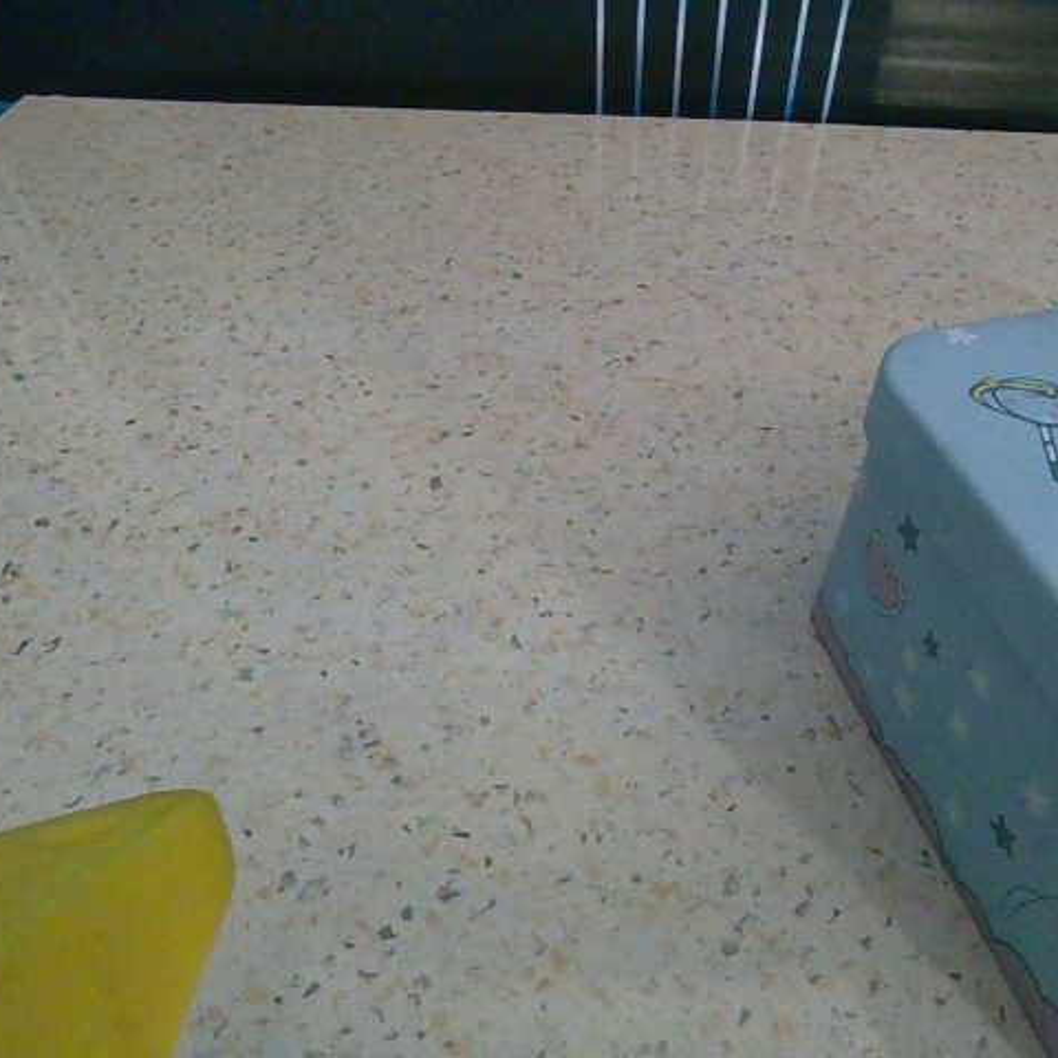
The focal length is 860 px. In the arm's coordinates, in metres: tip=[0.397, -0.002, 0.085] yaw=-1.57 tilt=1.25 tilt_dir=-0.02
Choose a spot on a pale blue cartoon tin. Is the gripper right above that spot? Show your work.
Pale blue cartoon tin: pixel (1034, 664)
Where the gripper would land: (622, 1031)
Error right in the image: about 0.058 m
Error up in the image: about 0.035 m
Image right, in the arm's axes = (cos(yaw), sin(yaw)) = (cos(-1.57), sin(-1.57)) = (0.001, -1.000)
Image up, in the arm's axes = (-sin(yaw), cos(yaw)) = (1.000, 0.001)
Move = error right * image right + error up * image up = 0.058 * (0.001, -1.000) + 0.035 * (1.000, 0.001) = (0.035, -0.058) m
New position = tip + move = (0.397, -0.002) + (0.035, -0.058) = (0.432, -0.060) m
Distance to move = sqrt(0.035^2 + (-0.058)^2) = 0.068 m
Lined up (within 0.02 m)? 0.068 >= 0.02, so no
